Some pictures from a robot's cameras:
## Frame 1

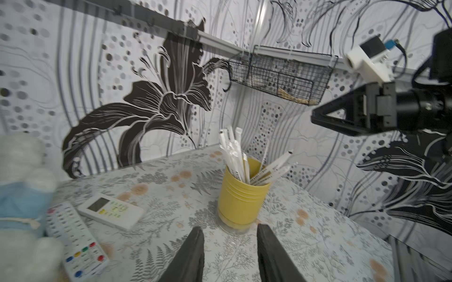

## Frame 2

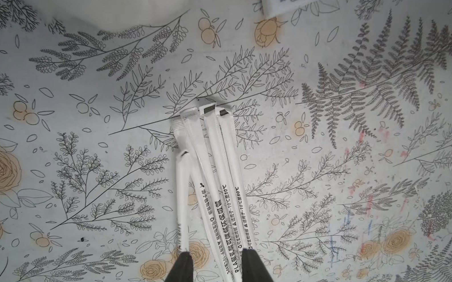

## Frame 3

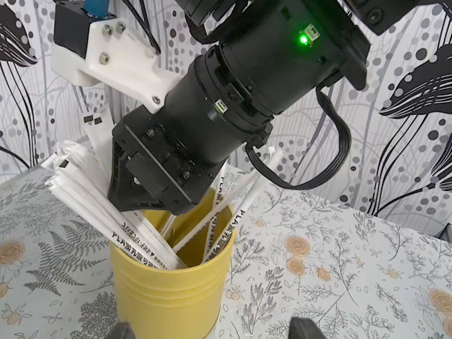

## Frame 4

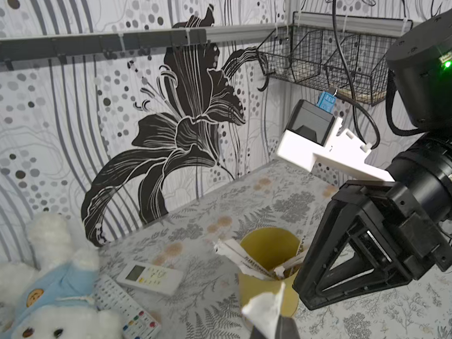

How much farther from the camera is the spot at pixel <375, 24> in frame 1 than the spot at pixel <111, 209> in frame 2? 317 millimetres
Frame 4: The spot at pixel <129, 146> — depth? roughly 689 millimetres
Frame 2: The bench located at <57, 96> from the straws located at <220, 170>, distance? roughly 134 millimetres
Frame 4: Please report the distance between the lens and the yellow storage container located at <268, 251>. roughly 497 millimetres
